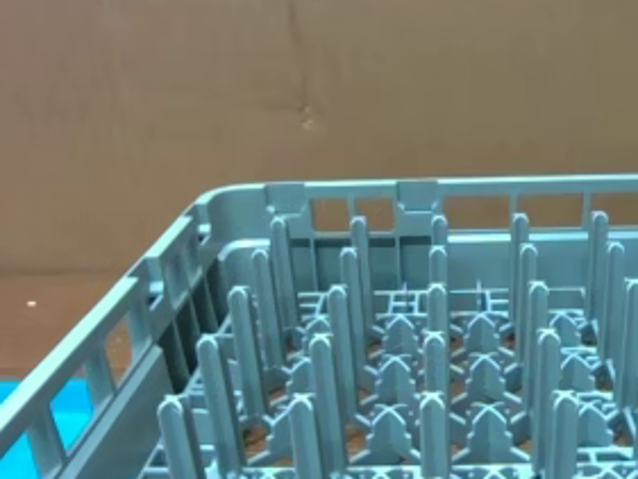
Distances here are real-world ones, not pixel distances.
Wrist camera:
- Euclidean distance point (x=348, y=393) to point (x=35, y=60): 39.0 cm
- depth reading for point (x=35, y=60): 64.1 cm
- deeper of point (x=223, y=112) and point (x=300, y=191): point (x=223, y=112)
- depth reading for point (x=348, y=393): 43.5 cm
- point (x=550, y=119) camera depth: 57.4 cm
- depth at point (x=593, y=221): 48.6 cm
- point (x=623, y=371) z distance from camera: 39.6 cm
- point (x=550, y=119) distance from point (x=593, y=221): 12.0 cm
